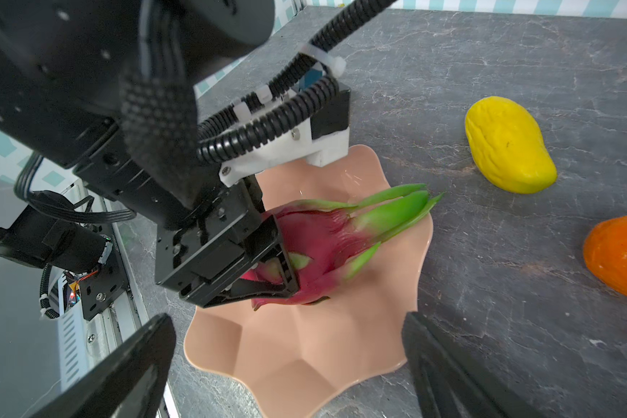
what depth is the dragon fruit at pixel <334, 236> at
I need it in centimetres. Estimated at 20.0cm.
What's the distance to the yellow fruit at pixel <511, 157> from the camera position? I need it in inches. That's 9.1in.
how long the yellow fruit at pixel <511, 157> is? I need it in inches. 4.4in end to end.
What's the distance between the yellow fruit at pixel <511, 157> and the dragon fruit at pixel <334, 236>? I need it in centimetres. 19.0cm
